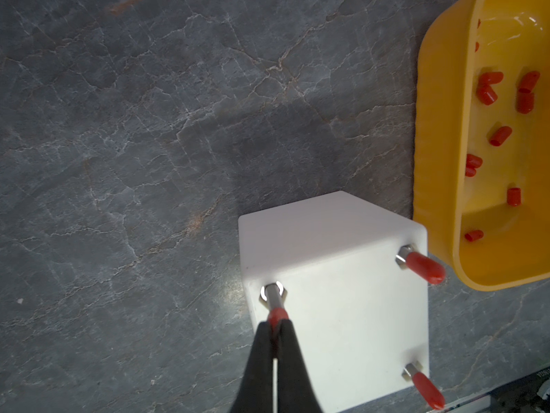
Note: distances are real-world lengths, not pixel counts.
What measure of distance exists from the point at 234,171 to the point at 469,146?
247 mm

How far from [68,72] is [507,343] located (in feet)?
1.91

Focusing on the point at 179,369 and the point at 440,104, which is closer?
the point at 440,104

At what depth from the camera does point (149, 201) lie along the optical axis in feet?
0.67

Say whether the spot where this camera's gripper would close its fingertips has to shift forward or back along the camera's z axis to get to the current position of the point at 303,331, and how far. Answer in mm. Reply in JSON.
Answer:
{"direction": "forward", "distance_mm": 35}

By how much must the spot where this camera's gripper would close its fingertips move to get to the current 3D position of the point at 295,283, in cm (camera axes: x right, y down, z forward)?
(1.3, -1.2, 2.7)

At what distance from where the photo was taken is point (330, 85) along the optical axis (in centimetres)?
21.1

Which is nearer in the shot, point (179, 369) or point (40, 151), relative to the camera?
point (40, 151)

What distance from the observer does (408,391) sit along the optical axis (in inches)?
12.63

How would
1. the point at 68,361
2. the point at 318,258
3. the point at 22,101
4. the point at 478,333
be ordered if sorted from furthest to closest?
the point at 478,333, the point at 68,361, the point at 22,101, the point at 318,258

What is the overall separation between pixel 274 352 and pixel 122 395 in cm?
27.0

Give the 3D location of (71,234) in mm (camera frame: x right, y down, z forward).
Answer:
(-179, 23, 199)

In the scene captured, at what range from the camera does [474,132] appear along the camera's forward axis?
0.25 metres

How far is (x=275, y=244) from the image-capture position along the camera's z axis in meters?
0.15

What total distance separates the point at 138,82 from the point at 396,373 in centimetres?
27.3

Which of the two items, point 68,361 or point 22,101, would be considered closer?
point 22,101

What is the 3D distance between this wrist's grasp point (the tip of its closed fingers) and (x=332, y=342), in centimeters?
5.9

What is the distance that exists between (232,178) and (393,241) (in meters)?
0.14

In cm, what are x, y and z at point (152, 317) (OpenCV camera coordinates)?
(-12.3, 10.3, 23.0)

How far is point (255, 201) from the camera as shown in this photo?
22.2 cm

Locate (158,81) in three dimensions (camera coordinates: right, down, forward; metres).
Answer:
(-0.095, -0.095, 0.185)

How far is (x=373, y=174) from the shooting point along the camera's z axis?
239 millimetres

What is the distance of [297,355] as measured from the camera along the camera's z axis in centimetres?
7.5

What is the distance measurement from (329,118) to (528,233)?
0.25 meters

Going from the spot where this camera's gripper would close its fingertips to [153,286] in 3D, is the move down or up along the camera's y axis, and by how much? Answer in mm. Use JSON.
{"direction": "down", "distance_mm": 24}

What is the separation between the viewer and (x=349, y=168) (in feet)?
0.76

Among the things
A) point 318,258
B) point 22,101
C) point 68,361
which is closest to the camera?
point 318,258
